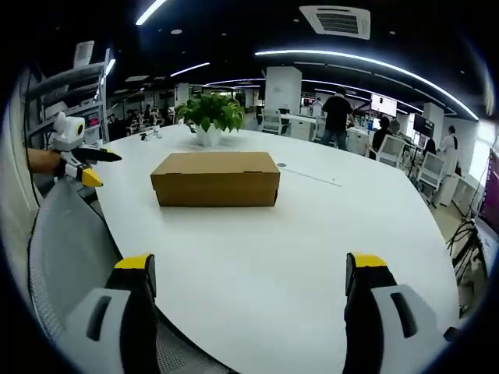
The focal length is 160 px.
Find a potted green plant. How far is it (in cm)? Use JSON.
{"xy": [210, 114], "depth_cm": 75.8}
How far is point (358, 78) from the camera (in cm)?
383.7
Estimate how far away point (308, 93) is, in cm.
516.5
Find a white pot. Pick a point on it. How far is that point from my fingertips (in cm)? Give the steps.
Where the fingertips would meet: pixel (263, 251), depth ≈ 12.8 cm
White pot: pixel (208, 139), depth ≈ 85.5 cm
Ahead = object depth - fingertip depth = 85.5 - 12.8 = 72.7 cm
Right of the fingertips ≈ -23.7 cm
Down from the fingertips ≈ -29.8 cm
Straight-line distance = √(ahead² + right² + down²) = √(72.7² + (-23.7)² + (-29.8)²) = 82.1 cm
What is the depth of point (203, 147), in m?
0.84
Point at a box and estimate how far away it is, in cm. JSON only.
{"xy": [201, 178], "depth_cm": 34.6}
